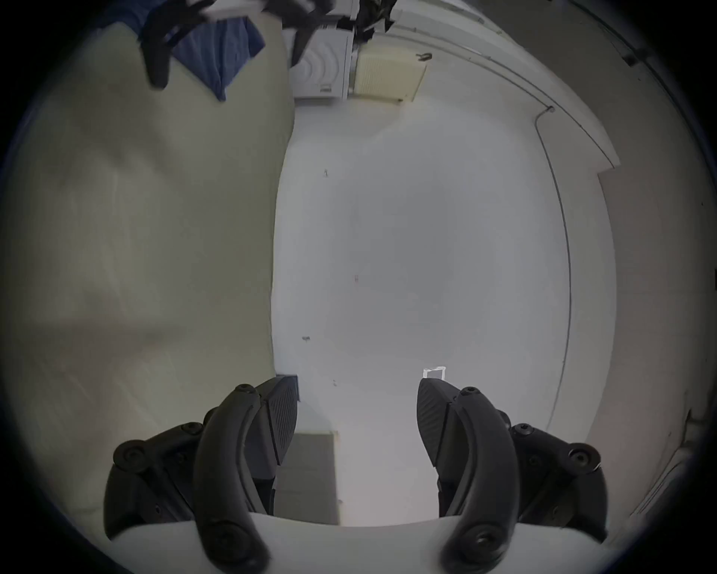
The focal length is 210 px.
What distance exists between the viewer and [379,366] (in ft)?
3.857

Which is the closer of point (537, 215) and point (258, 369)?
point (258, 369)

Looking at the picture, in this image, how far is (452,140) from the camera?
135.3 centimetres

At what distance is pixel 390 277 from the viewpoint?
1220 millimetres

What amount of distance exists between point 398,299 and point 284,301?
646 mm

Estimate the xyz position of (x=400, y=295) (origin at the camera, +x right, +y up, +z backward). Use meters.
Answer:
(0.245, -0.044, -1.221)

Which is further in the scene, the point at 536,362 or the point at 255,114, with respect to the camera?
the point at 536,362

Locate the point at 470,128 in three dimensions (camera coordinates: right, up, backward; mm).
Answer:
(1003, 1422, -1379)

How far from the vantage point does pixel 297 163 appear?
119.3 centimetres

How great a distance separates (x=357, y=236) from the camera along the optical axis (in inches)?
47.72

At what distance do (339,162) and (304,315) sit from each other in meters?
0.995

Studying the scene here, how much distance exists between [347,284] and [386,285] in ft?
0.748

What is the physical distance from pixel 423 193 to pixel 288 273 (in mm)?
1007

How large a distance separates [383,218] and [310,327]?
2.533ft

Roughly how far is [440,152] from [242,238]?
1.518 metres

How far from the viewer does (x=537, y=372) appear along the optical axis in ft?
4.327

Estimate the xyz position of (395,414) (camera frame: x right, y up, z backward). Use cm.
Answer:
(23.2, -79.2, -116.2)

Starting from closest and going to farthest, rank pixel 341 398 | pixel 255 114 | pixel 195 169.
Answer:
pixel 195 169 < pixel 255 114 < pixel 341 398

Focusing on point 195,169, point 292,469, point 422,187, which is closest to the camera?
point 195,169

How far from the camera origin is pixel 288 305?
1.128 m

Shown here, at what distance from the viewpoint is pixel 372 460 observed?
1104 millimetres

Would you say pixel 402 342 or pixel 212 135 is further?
pixel 402 342

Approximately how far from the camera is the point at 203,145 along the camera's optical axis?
287 mm
